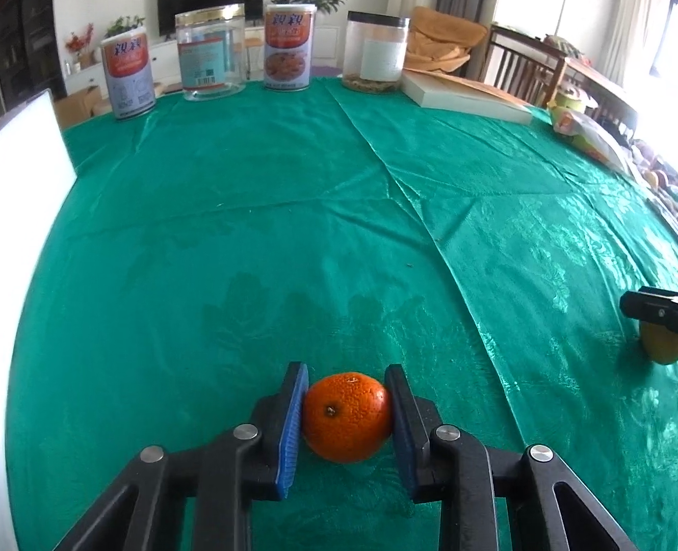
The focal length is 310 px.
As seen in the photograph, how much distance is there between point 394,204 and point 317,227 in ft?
0.188

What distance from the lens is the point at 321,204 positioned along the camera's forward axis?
19.9cm

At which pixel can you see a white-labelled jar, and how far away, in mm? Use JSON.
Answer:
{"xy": [375, 51], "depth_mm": 326}

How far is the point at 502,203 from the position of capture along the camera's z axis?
226 millimetres

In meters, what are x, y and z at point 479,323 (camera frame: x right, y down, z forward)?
(0.072, 0.024, 0.149)

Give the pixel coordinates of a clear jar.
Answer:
(210, 53)

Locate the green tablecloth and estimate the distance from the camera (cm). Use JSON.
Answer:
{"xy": [296, 210], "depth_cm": 19.3}

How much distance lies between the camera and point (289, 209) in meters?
0.193

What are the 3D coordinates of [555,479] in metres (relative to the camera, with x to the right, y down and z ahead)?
(0.052, 0.048, 0.049)

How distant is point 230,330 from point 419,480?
10.4 cm

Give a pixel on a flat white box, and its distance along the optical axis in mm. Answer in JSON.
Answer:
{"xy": [464, 97], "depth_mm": 351}

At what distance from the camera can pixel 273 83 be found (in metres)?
0.345

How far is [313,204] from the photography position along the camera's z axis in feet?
0.650

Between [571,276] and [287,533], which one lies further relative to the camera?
[571,276]

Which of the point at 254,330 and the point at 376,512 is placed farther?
the point at 254,330

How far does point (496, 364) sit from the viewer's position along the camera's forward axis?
135 mm

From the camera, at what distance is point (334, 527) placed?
0.087m

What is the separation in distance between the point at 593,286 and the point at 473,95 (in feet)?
1.033

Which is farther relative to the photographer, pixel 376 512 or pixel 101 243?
pixel 101 243

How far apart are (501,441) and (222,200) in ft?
0.689

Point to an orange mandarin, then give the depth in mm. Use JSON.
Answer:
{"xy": [348, 415], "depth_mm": 91}

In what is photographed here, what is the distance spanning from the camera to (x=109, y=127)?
0.944 ft
